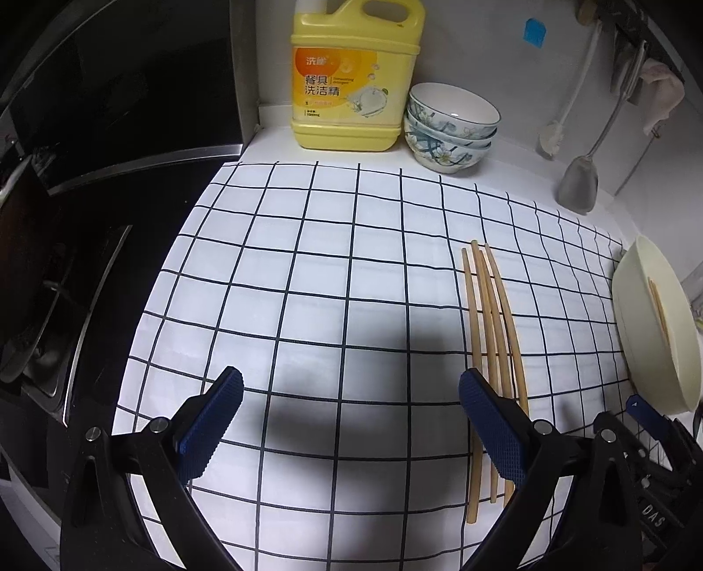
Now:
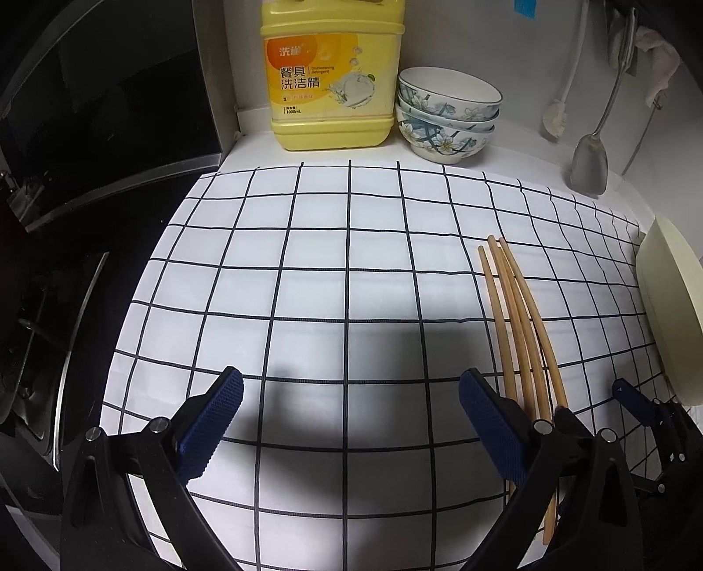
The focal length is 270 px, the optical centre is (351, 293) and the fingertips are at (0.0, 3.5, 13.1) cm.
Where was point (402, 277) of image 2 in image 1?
[395, 268]
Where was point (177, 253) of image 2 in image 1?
[204, 231]
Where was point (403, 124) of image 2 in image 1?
[408, 134]
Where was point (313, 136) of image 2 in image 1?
[328, 138]
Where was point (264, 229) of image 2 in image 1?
[282, 218]
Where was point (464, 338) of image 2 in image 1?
[441, 322]
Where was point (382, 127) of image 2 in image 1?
[389, 135]
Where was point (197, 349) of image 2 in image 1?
[220, 314]
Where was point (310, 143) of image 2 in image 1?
[325, 143]
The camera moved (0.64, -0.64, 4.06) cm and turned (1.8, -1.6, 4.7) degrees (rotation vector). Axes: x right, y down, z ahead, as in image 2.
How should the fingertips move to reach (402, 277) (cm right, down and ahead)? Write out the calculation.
Same point in image 1: (395, 268)
Lens distortion: small
With the camera's turn undone = (395, 268) rotated by (-1.8, 1.6, -4.7) degrees = (401, 273)
Shift in y = 273 - 277 = -4 px, too small to triangulate
Depth by eye ≈ 18.6 cm
Right of the camera = (x - centre x) · depth / focal length = (402 - 351) · 18.6 / 270 = 3.5 cm
Down from the camera = (y - centre y) · depth / focal length = (277 - 293) · 18.6 / 270 = -1.1 cm
Offset = (right, down, depth) - fingertips = (3.5, -1.1, 18.6) - (0.0, 3.5, 13.1) = (3.5, -4.6, 5.5) cm
Between the fingers? no
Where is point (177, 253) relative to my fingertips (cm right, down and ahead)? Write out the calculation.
Same point in image 1: (204, 231)
Lens distortion: too large to triangulate
Depth by eye ≈ 18.1 cm
Right of the camera ≈ -13.9 cm
Down from the camera ≈ -3.2 cm
Offset = (right, down, depth) - fingertips = (-13.9, -3.2, 18.1) - (0.0, 3.5, 13.1) = (-13.9, -6.7, 5.0) cm
Between the fingers? no
